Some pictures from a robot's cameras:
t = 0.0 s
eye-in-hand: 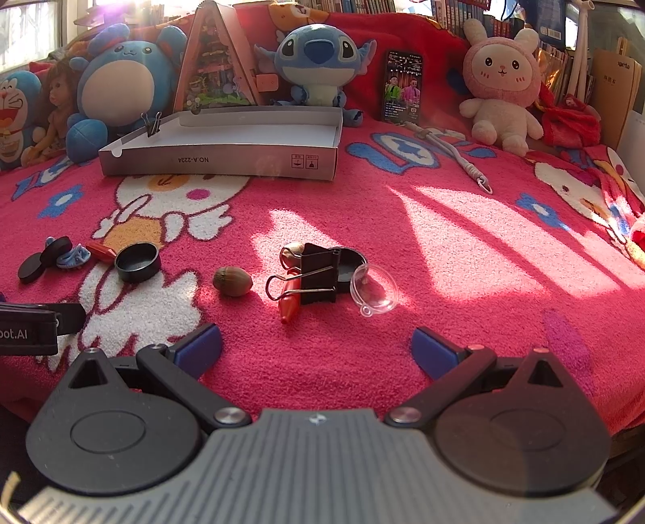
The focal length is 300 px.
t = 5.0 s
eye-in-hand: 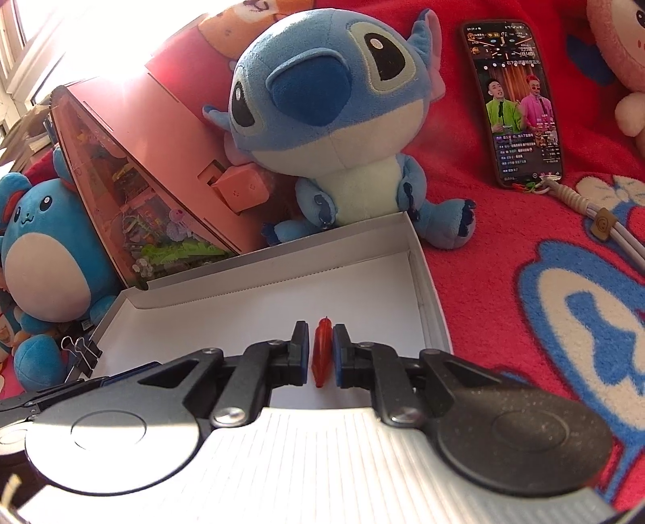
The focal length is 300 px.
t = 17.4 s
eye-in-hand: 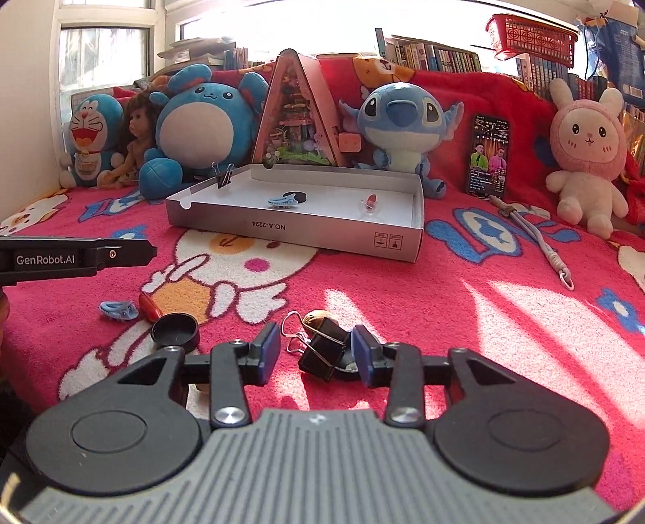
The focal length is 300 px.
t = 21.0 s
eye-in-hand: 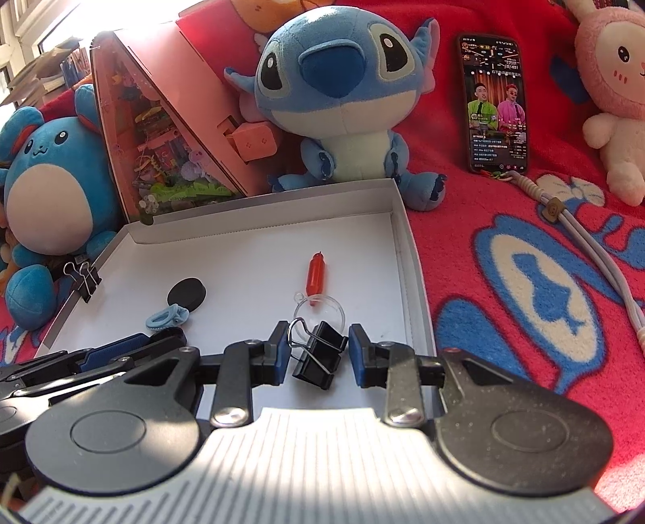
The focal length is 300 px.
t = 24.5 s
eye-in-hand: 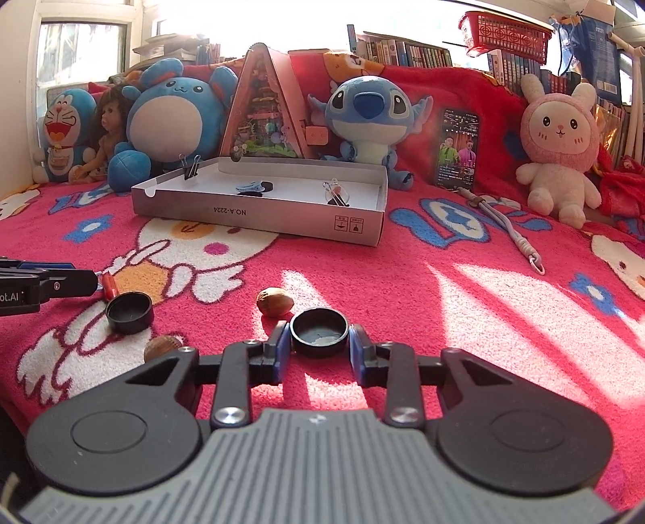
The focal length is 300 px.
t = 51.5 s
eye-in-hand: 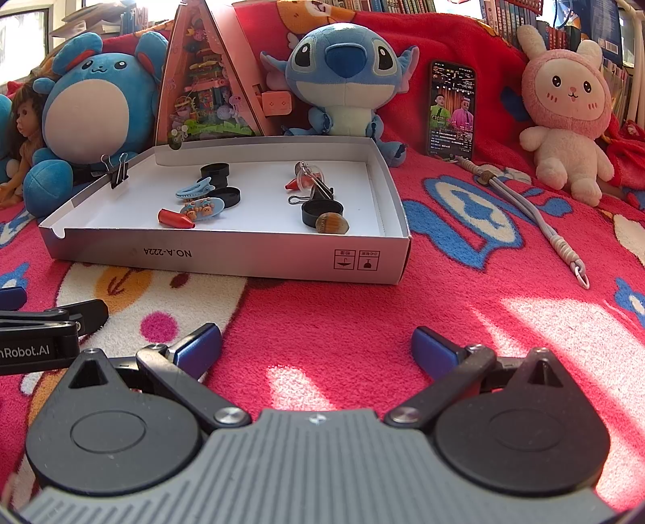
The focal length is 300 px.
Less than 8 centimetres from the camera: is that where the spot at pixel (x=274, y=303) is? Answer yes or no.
no
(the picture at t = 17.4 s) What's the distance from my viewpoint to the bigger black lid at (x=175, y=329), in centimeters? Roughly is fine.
about 18 centimetres
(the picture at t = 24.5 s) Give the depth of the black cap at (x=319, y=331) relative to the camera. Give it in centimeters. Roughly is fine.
about 15 centimetres
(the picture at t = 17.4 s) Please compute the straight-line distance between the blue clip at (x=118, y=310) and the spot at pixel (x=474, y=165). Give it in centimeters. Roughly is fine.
about 56 centimetres
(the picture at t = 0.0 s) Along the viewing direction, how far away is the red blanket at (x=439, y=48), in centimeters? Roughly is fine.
about 47 centimetres
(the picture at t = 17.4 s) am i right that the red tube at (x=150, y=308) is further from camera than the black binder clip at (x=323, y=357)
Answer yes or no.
yes
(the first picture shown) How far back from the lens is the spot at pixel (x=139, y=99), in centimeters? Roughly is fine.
about 40 centimetres
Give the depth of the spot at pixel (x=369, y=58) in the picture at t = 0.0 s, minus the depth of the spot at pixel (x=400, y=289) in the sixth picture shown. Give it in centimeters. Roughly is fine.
30 centimetres
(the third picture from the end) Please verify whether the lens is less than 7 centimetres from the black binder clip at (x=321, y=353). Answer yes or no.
no
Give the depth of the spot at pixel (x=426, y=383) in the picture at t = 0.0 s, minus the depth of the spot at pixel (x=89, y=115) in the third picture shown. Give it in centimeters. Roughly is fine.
-36 centimetres
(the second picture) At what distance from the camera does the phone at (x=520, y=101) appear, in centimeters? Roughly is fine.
about 20 centimetres
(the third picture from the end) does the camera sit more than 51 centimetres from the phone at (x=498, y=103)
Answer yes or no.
no
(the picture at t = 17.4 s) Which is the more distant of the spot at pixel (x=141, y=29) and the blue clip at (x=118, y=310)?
the spot at pixel (x=141, y=29)
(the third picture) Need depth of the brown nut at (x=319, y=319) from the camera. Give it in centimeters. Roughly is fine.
about 16 centimetres
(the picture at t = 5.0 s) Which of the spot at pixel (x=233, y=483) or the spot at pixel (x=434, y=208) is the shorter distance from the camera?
the spot at pixel (x=233, y=483)
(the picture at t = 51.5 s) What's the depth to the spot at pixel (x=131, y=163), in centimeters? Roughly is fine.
about 31 centimetres
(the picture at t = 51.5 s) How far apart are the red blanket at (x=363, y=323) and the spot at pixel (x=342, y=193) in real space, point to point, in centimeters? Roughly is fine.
about 16 centimetres
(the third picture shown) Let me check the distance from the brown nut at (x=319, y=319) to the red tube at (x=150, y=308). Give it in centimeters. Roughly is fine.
about 13 centimetres
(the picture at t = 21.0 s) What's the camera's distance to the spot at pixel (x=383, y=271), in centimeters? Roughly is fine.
about 20 centimetres
